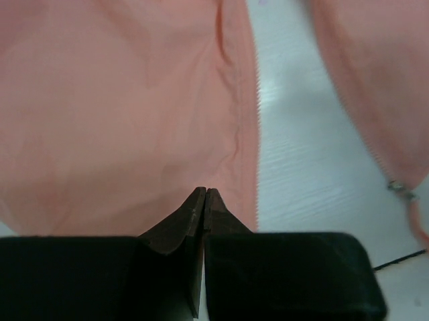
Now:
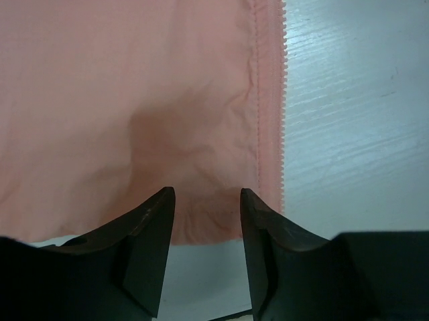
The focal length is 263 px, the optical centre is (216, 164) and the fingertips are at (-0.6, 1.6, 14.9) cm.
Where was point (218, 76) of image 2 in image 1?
[216, 143]
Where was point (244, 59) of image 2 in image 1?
[233, 132]
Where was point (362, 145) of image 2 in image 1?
[308, 192]
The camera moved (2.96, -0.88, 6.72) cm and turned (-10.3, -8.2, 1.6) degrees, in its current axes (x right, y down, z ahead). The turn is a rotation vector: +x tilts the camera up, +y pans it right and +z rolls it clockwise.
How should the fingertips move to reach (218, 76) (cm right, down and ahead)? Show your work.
In image 1: (216, 143)
Lens distortion: small
Without the rotation = (216, 143) rotated by (10.3, 8.2, -1.6) degrees = (253, 93)
Parallax in x = 253 − 218 = 35 px
Pixels from centre = 253 − 216 = 37 px
Depth = (focal length × move right − pixels from centre × move ahead) ÷ parallax = (263 × 2.96 − 37 × 6.72) ÷ 35 = (778.48 − 248.64) ÷ 35 = 529.84 ÷ 35 = 15.1 cm
Right of the camera = (x − centre x) × depth ÷ focal length = (218 − 216) × 15.1 ÷ 263 = 0.1 cm
Down from the camera = (y − centre y) × depth ÷ focal length = (76 − 164) × 15.1 ÷ 263 = -5.1 cm
From the fingertips = (right, down, depth) − fingertips = (0.1, -5.1, 15.1) − (-0.6, 1.6, 14.9) = (0.7, -6.7, 0.2) cm
Between the fingers? no
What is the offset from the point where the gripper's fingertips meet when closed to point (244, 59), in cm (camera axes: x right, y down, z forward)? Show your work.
In image 1: (233, 132)
Lens distortion: small
Without the rotation = (233, 132) rotated by (10.3, 8.2, -1.6) degrees = (271, 80)
Parallax in x = 271 − 244 = 27 px
Pixels from centre = 271 − 216 = 55 px
Depth = (focal length × move right − pixels from centre × move ahead) ÷ parallax = (263 × 2.96 − 55 × 6.72) ÷ 27 = (778.48 − 369.6) ÷ 27 = 408.88 ÷ 27 = 15.1 cm
Right of the camera = (x − centre x) × depth ÷ focal length = (244 − 216) × 15.1 ÷ 263 = 1.6 cm
Down from the camera = (y − centre y) × depth ÷ focal length = (59 − 164) × 15.1 ÷ 263 = -6.0 cm
From the fingertips = (right, down, depth) − fingertips = (1.6, -6.0, 15.1) − (-0.6, 1.6, 14.9) = (2.2, -7.6, 0.2) cm
Between the fingers? no
